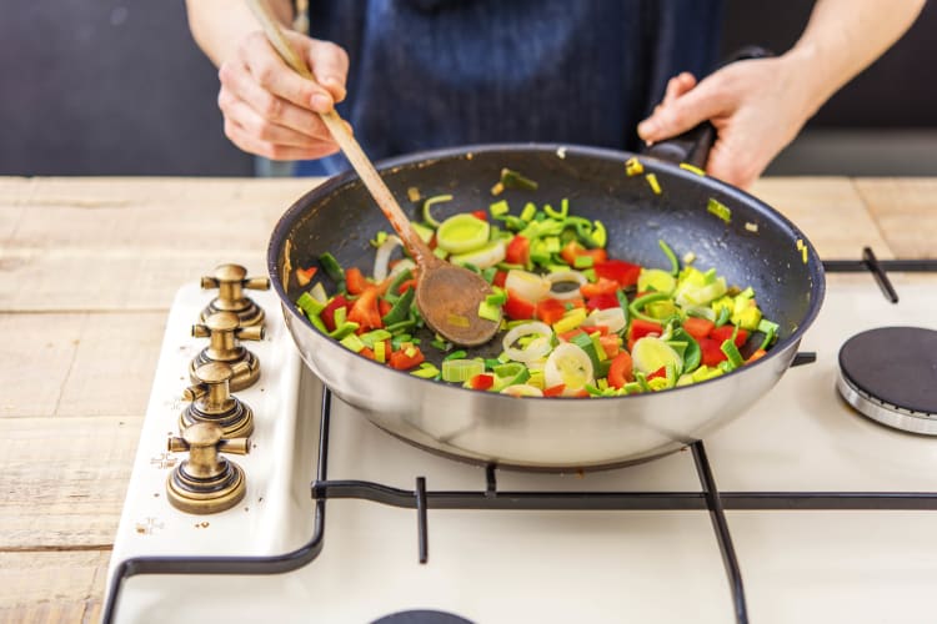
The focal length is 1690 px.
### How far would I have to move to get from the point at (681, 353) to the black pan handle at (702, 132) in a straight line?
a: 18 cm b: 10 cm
a

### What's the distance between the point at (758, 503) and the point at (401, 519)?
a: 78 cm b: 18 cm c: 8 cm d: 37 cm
b

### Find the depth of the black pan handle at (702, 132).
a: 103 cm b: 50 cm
a

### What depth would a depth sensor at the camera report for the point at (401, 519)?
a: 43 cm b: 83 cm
b

